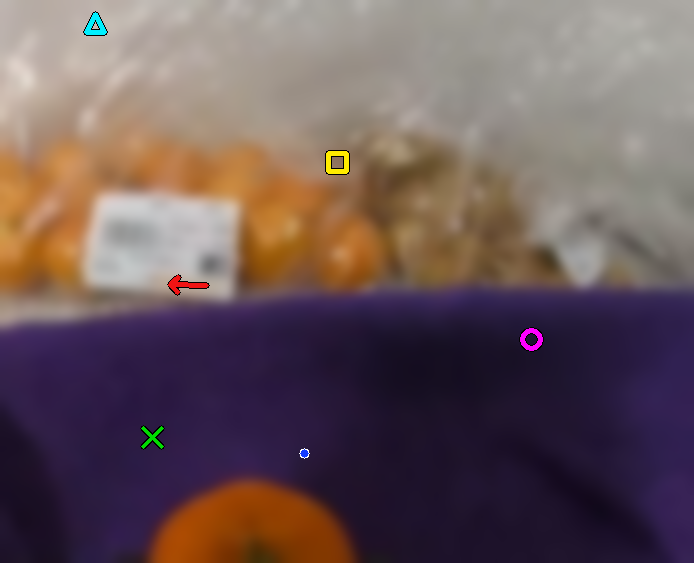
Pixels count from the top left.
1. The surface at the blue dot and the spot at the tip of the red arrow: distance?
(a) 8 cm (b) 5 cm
a
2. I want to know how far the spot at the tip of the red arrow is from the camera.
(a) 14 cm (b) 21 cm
b
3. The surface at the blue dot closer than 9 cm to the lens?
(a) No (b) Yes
a
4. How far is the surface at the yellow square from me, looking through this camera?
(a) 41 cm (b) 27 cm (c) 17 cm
b
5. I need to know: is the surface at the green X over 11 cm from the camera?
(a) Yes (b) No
a
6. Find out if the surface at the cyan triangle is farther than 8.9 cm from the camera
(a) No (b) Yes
b
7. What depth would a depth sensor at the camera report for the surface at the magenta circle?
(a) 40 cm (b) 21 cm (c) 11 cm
b
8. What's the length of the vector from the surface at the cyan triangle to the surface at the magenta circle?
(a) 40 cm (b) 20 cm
b
